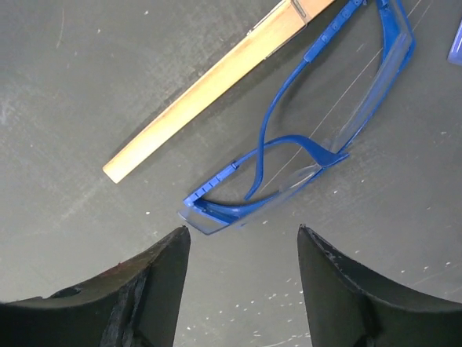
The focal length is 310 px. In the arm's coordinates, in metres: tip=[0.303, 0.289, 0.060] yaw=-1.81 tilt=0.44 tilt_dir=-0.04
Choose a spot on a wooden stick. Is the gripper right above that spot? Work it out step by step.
Wooden stick: pixel (292, 15)
Spot straight below the gripper: (251, 193)
Offset right in the picture ≈ 0.017 m
Offset up in the picture ≈ 0.095 m
Picture right, in the arm's axes = (cos(yaw), sin(yaw)) = (cos(-1.81), sin(-1.81)) = (-0.237, -0.972)
Picture up, in the arm's axes = (-sin(yaw), cos(yaw)) = (0.972, -0.237)
Move = offset right × picture right + offset up × picture up = 0.017 × (-0.237, -0.972) + 0.095 × (0.972, -0.237) = (0.088, -0.039) m
New position = tip + move = (0.303, 0.289) + (0.088, -0.039) = (0.391, 0.250) m
Distance to move = √(0.088² + (-0.039)²) = 0.096 m
Lined up (within 0.02 m)? 0.096 ≥ 0.02, so no
